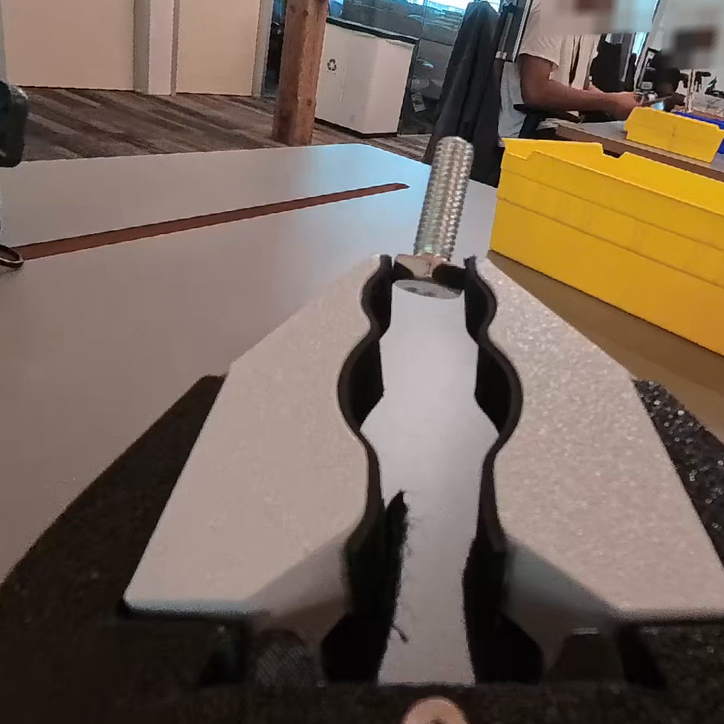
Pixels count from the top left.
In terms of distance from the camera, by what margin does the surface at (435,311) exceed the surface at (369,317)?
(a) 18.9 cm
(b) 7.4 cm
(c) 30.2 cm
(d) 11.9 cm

c

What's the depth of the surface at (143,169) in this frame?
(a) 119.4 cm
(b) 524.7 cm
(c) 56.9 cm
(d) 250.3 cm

c

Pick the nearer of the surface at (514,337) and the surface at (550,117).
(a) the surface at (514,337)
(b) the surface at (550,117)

a

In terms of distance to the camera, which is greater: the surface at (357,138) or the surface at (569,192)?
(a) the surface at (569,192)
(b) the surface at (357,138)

b

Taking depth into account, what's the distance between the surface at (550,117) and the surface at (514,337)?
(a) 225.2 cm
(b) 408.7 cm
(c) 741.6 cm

a

